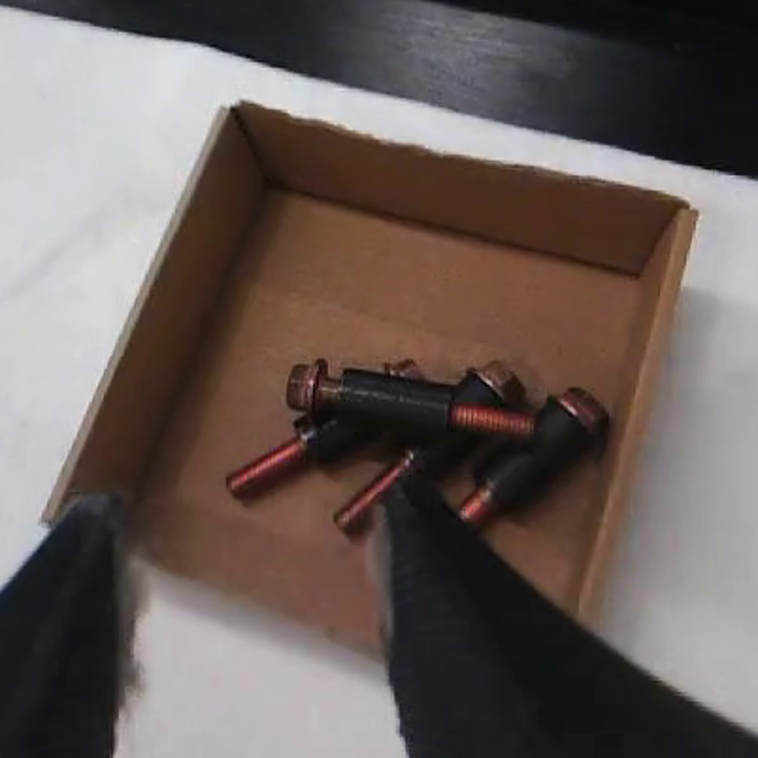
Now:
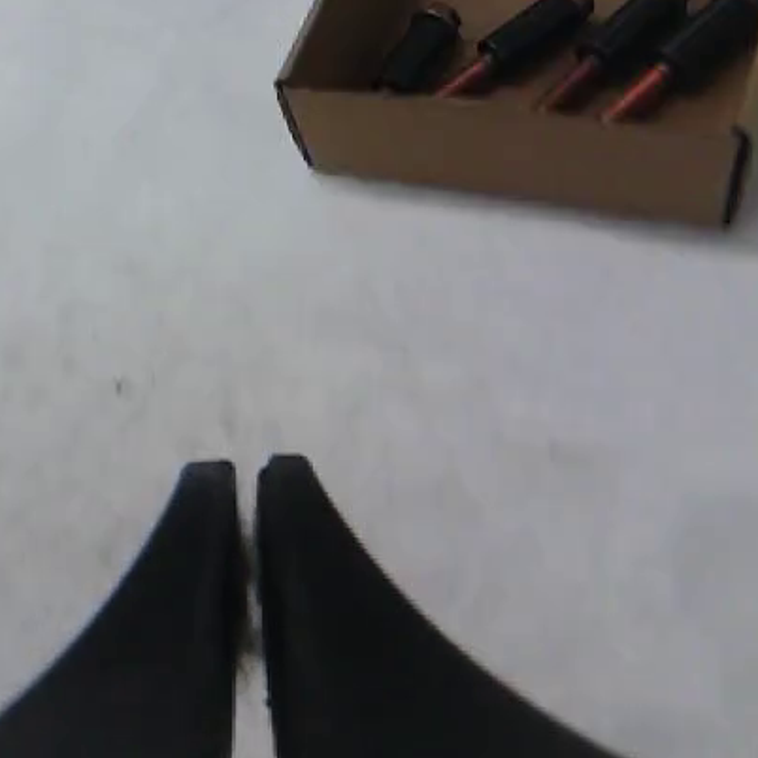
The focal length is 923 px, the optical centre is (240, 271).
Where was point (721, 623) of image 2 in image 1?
out of view
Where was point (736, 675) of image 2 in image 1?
out of view
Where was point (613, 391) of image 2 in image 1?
hidden
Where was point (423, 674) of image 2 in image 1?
on the gripper
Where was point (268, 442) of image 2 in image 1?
hidden
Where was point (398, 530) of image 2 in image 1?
out of view
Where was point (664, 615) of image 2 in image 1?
out of view
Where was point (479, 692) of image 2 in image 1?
on the gripper
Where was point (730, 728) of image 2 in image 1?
out of view
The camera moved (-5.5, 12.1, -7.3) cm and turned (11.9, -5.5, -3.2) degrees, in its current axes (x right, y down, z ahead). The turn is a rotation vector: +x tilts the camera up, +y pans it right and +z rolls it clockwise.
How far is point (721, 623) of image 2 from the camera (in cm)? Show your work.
In image 1: out of view, so can't triangulate
Depth by eye ≈ 26.5 cm
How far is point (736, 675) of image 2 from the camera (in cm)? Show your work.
In image 1: out of view, so can't triangulate
Depth by eye ≈ 25.7 cm
